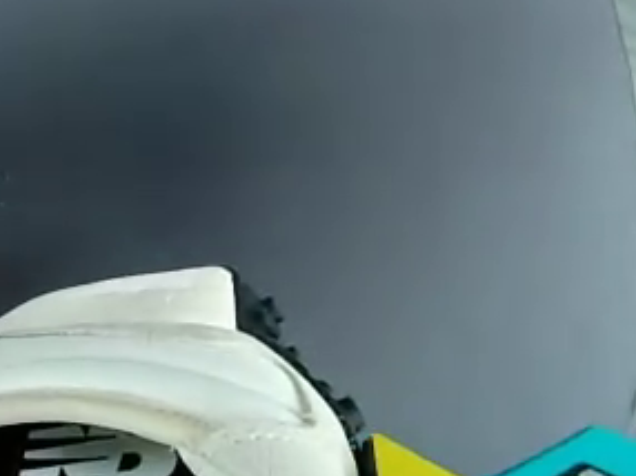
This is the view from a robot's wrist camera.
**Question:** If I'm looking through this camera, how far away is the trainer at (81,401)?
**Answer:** Around 69 millimetres

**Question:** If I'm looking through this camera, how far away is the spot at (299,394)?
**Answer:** Around 86 millimetres

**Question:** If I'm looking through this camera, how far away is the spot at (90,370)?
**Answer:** Around 74 millimetres

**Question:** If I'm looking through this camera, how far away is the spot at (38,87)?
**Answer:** Around 255 millimetres

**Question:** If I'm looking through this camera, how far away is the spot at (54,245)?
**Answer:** Around 262 millimetres

